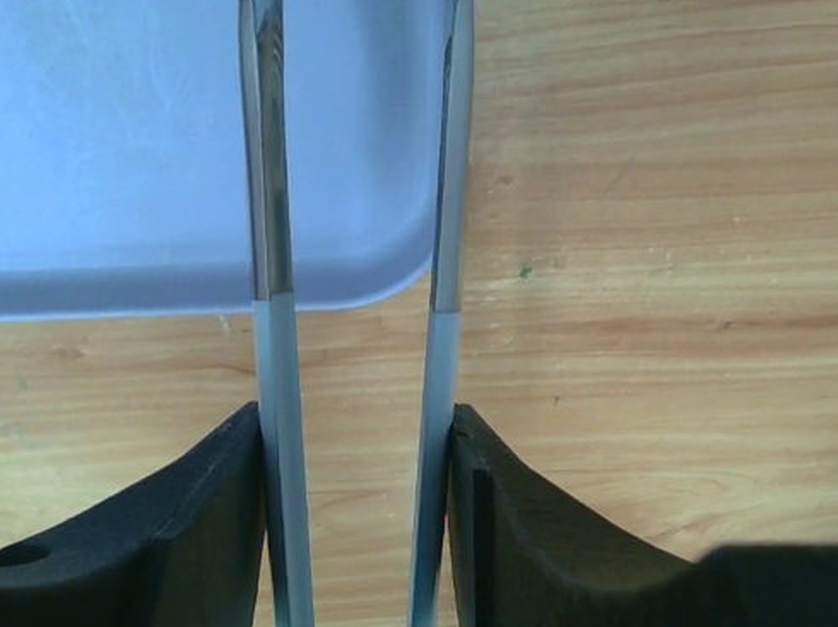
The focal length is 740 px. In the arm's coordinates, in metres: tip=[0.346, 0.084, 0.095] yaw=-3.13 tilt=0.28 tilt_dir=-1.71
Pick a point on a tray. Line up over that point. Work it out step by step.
Tray: at (19, 43)
Where the gripper would land: (356, 259)
Error right in the image ≈ -0.077 m
Error up in the image ≈ 0.060 m
Image right, in the arm's axes = (cos(yaw), sin(yaw)) = (cos(-3.13), sin(-3.13)) = (-1.000, -0.012)
Image up, in the arm's axes = (-sin(yaw), cos(yaw)) = (0.012, -1.000)
Move = error right × image right + error up × image up = -0.077 × (-1.000, -0.012) + 0.060 × (0.012, -1.000) = (0.078, -0.059) m
Goal = tip + move = (0.346, 0.084) + (0.078, -0.059) = (0.424, 0.025) m
Distance to move = √(0.078² + (-0.059)²) = 0.098 m
Lined up already (within 0.02 m)? 0.098 ≥ 0.02, so no
